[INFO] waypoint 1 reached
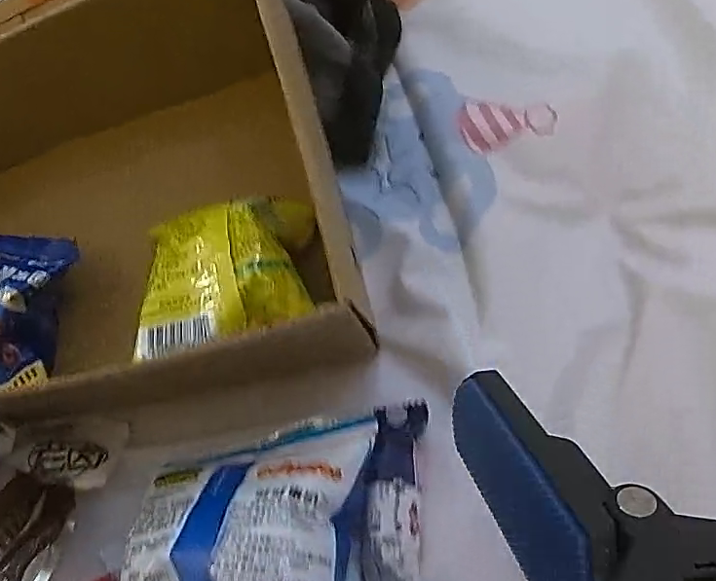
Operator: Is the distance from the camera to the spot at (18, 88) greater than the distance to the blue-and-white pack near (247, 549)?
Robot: yes
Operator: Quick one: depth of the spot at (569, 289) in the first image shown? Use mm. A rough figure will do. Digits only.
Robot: 252
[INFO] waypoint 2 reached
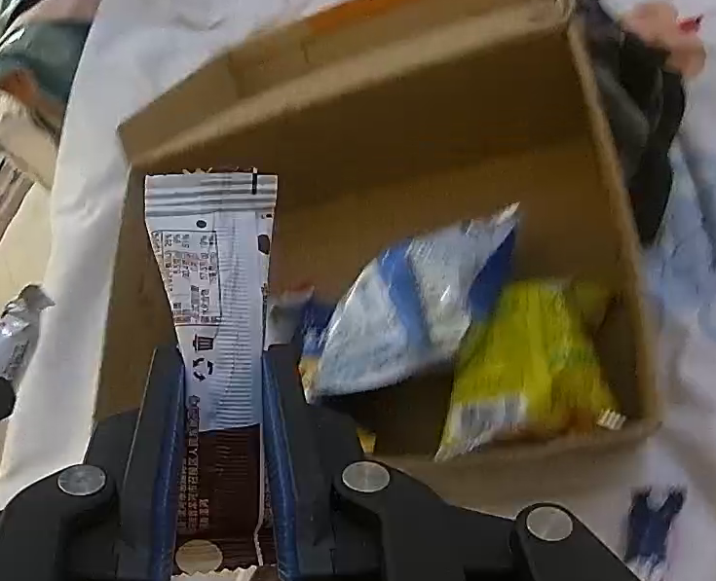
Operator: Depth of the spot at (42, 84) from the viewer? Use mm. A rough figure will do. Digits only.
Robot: 577
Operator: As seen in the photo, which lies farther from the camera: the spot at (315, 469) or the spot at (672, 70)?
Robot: spot at (672, 70)
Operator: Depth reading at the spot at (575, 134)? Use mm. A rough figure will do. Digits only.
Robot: 337
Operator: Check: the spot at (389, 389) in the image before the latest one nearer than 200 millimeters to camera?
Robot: no
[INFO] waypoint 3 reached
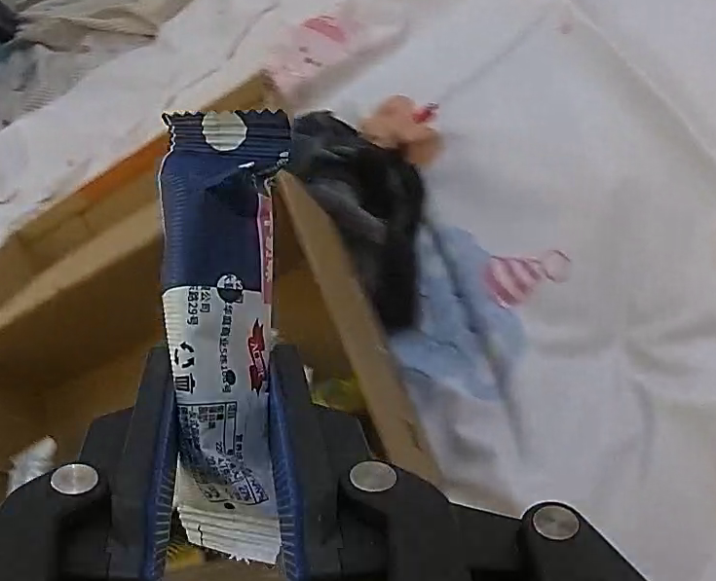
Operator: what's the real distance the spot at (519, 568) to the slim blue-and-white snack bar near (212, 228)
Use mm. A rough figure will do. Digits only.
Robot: 78
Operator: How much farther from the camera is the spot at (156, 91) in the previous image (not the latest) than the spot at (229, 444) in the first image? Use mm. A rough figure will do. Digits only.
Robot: 337
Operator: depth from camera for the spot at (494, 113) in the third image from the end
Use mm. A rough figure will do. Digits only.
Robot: 300
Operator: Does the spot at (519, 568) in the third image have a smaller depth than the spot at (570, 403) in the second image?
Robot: yes
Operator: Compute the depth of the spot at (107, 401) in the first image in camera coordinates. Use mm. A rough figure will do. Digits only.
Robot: 243
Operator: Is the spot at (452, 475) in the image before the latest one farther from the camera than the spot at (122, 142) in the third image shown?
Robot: no
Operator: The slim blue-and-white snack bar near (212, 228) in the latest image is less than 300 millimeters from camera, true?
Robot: yes
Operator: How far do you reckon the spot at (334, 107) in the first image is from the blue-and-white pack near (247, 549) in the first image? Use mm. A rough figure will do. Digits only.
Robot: 234
